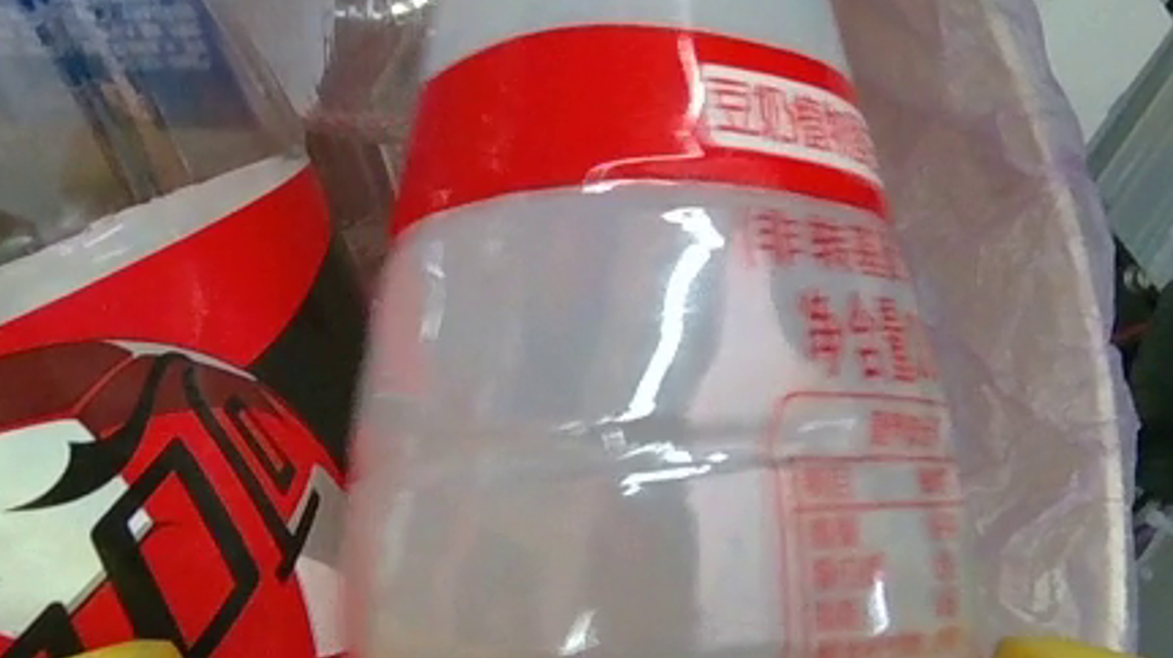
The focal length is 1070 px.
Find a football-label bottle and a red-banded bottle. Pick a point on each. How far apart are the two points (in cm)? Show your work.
Football-label bottle: at (25, 520), depth ~ 9.2 cm
Red-banded bottle: at (649, 352), depth ~ 7.7 cm
Difference in the image plane ~ 5.5 cm
Depth difference = 9.2 - 7.7 = 1.5 cm
Total distance = sqrt(difference in the image plane**2 + depth difference**2) = sqrt(5.5**2 + 1.5**2) = 5.7 cm
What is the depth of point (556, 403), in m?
0.077
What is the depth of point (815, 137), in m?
0.088
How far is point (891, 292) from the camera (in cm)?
8.8
